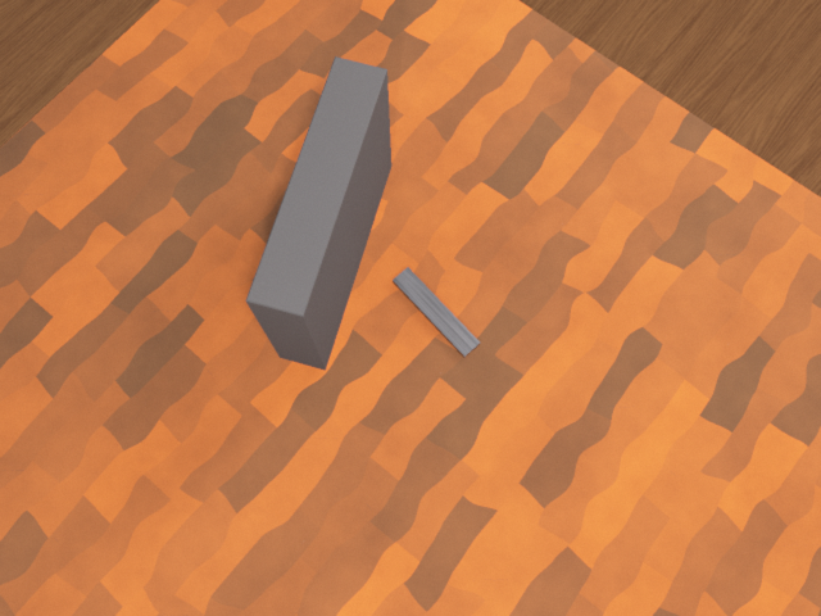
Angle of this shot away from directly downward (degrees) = 18
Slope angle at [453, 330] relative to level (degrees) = 1
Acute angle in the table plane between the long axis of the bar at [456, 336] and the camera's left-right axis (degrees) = 48
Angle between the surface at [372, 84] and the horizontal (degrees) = 1
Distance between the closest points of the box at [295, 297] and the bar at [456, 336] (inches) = 1
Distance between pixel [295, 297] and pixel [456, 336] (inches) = 7
